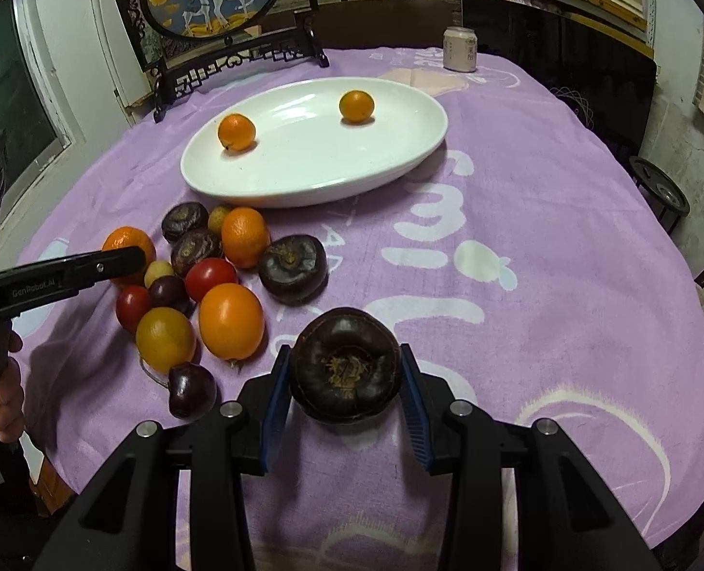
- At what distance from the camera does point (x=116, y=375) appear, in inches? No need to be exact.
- 6 in, roughly.
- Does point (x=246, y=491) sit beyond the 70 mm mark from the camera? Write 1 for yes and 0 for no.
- 1
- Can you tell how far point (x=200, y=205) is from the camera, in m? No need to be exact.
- Looks like 0.21 m.
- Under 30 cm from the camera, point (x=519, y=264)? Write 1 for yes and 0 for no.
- 1
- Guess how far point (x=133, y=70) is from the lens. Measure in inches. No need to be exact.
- It's 36 in away.
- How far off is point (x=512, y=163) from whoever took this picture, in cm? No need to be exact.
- Roughly 23 cm from the viewpoint.
